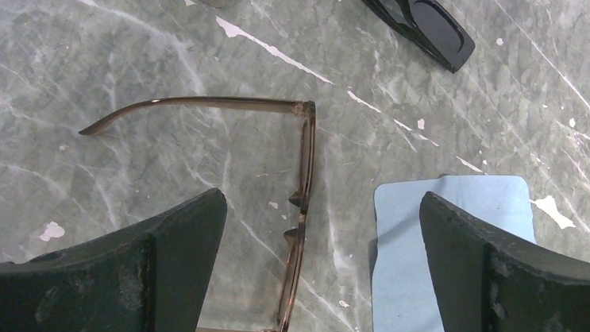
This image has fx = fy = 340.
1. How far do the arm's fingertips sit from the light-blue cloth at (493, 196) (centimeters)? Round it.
approximately 18 centimetres
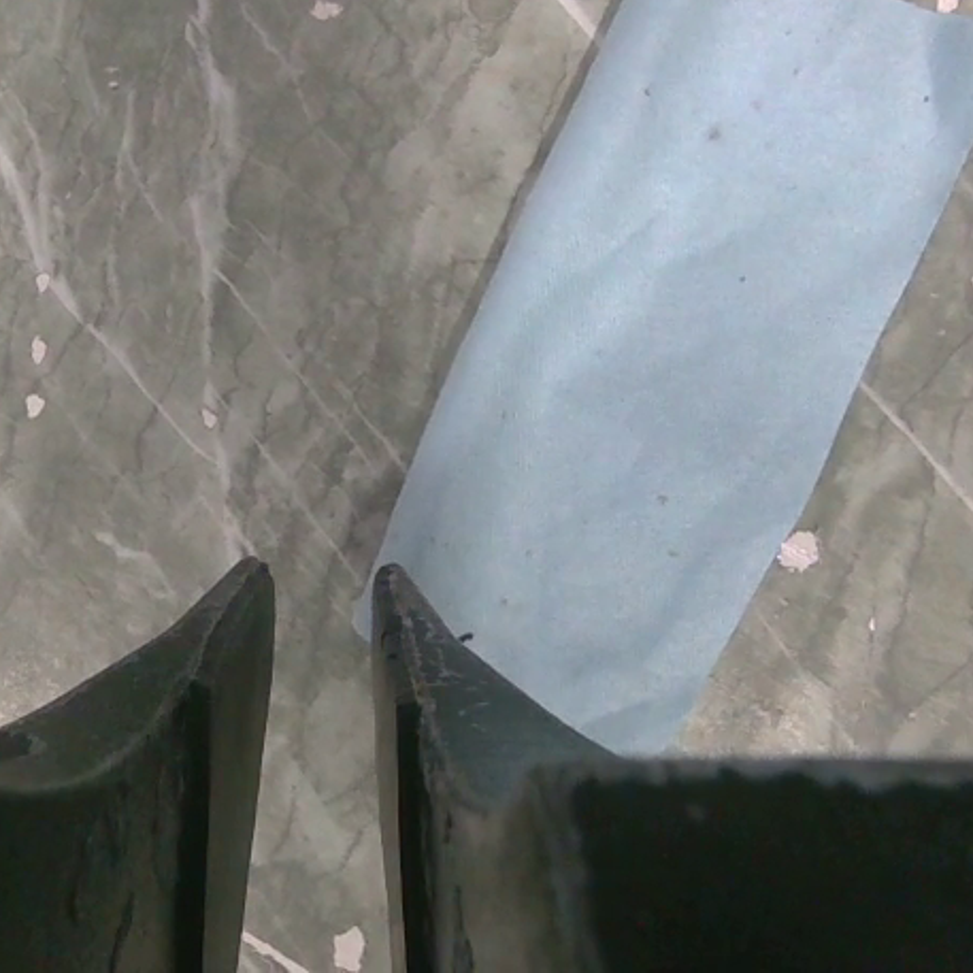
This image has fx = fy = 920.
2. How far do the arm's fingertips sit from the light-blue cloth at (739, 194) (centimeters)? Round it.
approximately 10 centimetres
